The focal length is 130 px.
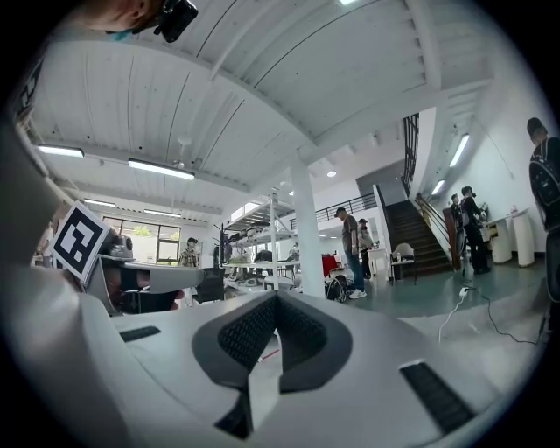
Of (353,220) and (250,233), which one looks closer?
(250,233)

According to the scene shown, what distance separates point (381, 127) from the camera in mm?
1210

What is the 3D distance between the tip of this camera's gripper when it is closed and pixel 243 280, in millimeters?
2169

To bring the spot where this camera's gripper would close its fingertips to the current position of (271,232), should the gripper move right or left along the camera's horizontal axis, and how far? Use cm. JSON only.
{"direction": "left", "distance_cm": 7.6}

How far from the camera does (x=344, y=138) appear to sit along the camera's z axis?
4.860ft

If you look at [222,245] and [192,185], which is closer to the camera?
[222,245]

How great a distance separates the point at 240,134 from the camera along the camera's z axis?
1589mm

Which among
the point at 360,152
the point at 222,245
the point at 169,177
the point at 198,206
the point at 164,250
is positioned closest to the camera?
the point at 222,245

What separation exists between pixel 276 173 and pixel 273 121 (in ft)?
3.013

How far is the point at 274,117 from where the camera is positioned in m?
1.285

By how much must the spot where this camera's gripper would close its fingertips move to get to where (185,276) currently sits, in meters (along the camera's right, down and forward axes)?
(-0.101, 0.009, 0.022)

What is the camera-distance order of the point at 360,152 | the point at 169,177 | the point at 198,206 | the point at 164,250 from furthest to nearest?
the point at 360,152, the point at 164,250, the point at 198,206, the point at 169,177

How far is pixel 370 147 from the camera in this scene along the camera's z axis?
5.059 meters

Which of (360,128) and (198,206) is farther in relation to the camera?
(198,206)

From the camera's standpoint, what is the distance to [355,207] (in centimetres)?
584.3

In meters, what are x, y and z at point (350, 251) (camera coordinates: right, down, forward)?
(1.176, 0.476, 1.987)

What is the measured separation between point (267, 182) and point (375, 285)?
113.07 inches

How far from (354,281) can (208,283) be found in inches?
91.48

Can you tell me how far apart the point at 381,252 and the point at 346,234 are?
1.142 metres

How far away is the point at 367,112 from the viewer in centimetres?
119.6

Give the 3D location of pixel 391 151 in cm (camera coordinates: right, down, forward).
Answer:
(523.8, -329.9, 457.9)

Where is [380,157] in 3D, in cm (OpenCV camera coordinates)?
(481.3, -312.2, 497.7)

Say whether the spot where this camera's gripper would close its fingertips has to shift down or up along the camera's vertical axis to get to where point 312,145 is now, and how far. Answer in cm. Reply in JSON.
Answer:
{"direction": "up", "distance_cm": 115.2}

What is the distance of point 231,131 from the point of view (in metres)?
1.526

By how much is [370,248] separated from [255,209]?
2704mm

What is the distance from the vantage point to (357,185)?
19.346ft

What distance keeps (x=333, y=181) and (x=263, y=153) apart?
19.170 ft
